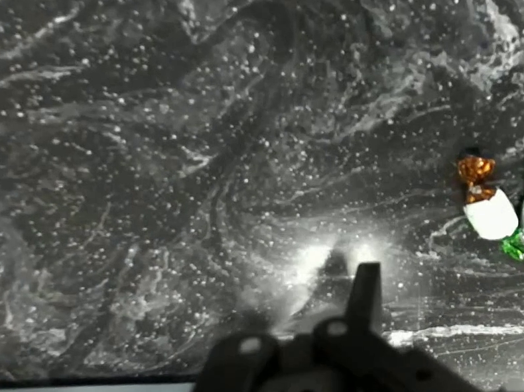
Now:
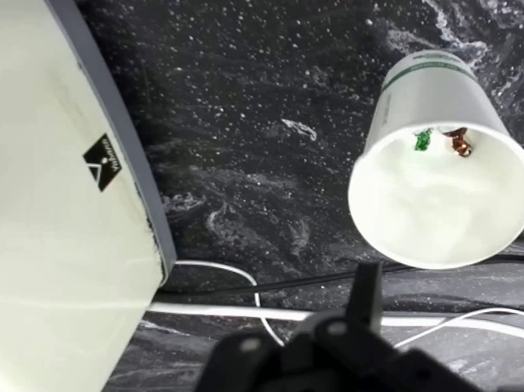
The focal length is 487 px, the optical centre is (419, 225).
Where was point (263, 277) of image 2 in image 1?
out of view
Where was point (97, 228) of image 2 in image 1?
out of view
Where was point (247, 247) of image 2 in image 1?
out of view
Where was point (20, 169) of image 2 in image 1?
out of view
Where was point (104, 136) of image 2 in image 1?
out of view
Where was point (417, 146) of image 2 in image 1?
out of view
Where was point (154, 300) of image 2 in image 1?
out of view
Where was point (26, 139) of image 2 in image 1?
out of view
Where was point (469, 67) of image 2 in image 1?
out of view
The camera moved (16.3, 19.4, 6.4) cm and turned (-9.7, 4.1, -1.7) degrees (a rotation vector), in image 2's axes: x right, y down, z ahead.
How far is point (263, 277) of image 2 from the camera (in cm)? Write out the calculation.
In image 1: out of view, so can't triangulate
Estimated depth ≈ 41.0 cm
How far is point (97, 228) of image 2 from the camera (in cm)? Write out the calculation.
In image 1: out of view, so can't triangulate
Estimated depth ≈ 27.2 cm
